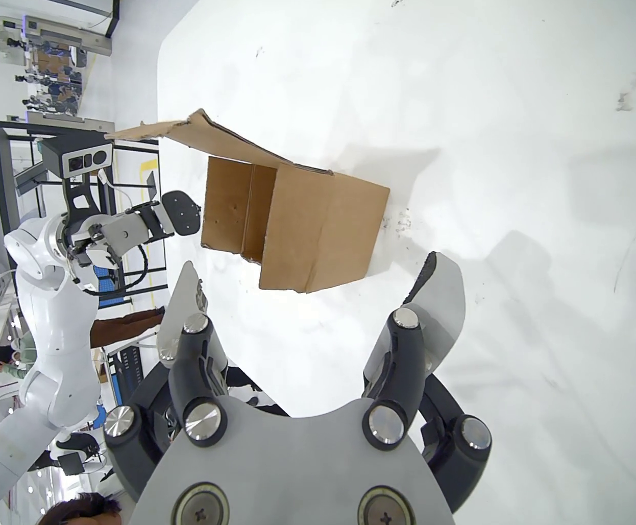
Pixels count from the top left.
- Estimate the true distance between the carton at (x=320, y=227) and the spot at (x=241, y=64).
- 29.8 centimeters
- How far away does the spot at (x=204, y=9) sit from the point where this was shot?
- 33.7 centimeters
- How much is the distance from the spot at (x=193, y=457) to the spot at (x=235, y=264)?
- 35.3 centimeters
- between the carton at (x=320, y=227) and the spot at (x=201, y=202) which is further from camera
- The spot at (x=201, y=202)
- Is the spot at (x=193, y=457) more distant from the camera than 8 centimeters? Write 1 for yes and 0 for no.
- 0
